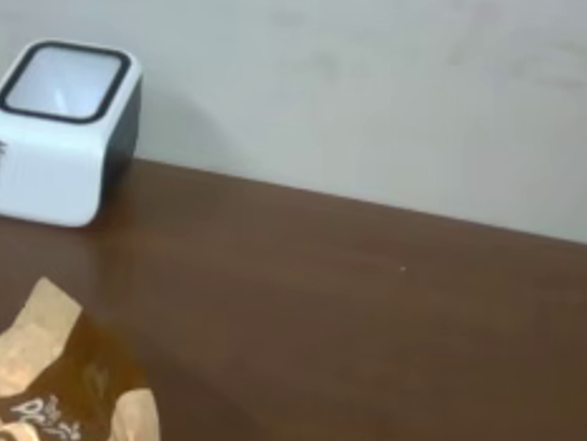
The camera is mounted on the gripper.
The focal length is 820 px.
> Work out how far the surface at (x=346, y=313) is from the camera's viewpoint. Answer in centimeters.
About 48.2 cm.
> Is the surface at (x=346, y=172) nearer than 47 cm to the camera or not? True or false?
False.
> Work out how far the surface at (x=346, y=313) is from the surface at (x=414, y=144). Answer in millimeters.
About 184 mm.
